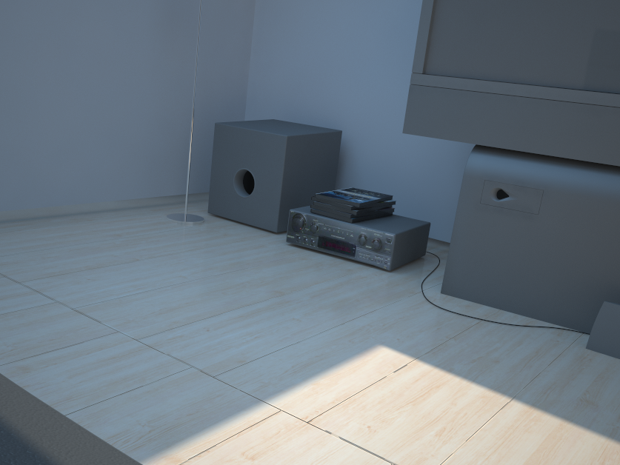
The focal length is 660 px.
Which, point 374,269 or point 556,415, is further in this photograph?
point 374,269

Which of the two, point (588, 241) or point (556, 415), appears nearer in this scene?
point (556, 415)

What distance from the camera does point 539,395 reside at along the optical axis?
4.90 ft

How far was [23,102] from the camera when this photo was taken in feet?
7.77

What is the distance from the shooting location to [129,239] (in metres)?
2.37

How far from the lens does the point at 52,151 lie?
251 cm

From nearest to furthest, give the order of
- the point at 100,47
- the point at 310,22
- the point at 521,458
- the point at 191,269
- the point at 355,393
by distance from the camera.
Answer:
1. the point at 521,458
2. the point at 355,393
3. the point at 191,269
4. the point at 100,47
5. the point at 310,22

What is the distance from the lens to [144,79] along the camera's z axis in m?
2.78

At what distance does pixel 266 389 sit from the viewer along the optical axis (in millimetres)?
1361

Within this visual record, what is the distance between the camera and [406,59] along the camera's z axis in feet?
9.16

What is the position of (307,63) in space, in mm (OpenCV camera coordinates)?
(-14, -790, 3089)

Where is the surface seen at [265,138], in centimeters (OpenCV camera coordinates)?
(-18, -38, 269)

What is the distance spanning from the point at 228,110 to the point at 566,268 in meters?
1.86

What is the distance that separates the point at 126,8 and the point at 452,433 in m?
2.13

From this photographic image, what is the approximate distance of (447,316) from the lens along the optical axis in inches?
77.1

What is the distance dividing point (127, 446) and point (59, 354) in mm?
397

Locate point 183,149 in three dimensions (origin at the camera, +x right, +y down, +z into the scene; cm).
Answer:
(-59, -38, 305)

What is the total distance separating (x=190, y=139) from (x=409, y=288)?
113cm

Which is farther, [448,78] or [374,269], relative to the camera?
[374,269]

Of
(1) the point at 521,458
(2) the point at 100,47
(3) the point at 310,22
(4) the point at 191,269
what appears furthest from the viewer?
(3) the point at 310,22

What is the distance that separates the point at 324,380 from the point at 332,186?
163cm

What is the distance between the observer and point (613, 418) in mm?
1424

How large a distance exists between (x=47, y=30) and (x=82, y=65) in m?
0.19
